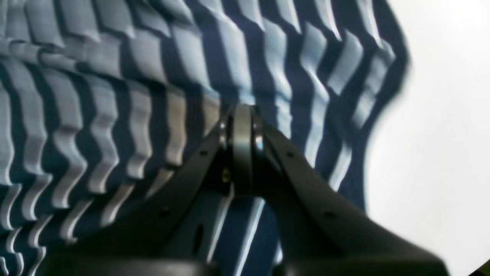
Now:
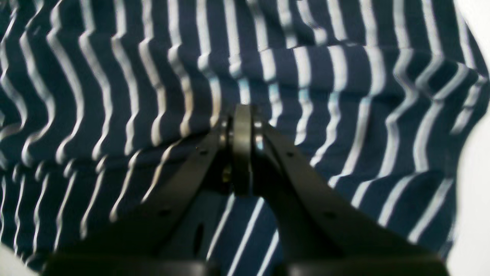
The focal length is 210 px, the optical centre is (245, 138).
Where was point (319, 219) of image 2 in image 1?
on the gripper
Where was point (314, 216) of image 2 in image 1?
on the gripper
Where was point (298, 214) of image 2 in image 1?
on the gripper
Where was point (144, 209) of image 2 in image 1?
on the gripper
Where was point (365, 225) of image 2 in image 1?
on the gripper
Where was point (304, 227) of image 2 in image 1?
on the gripper
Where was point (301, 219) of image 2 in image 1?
on the gripper
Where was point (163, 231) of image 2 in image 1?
on the gripper
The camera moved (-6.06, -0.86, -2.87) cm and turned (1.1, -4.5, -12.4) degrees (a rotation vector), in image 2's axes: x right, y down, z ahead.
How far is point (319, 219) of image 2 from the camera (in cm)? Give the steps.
In image 1: it moves with the camera, so can't triangulate
Depth: about 5.4 cm
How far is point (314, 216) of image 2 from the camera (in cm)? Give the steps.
In image 1: it moves with the camera, so can't triangulate
Depth: about 5.5 cm
